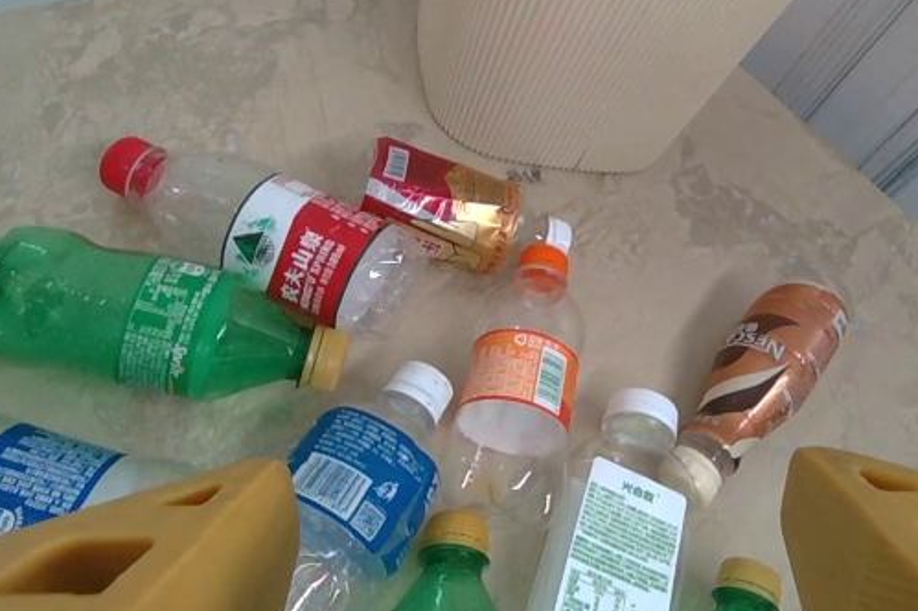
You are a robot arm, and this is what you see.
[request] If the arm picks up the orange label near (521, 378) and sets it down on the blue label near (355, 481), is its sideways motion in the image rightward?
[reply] No.
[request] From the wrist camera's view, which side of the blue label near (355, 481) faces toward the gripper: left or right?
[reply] Right.
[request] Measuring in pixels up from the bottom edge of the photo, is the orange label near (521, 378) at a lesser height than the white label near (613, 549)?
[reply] No.
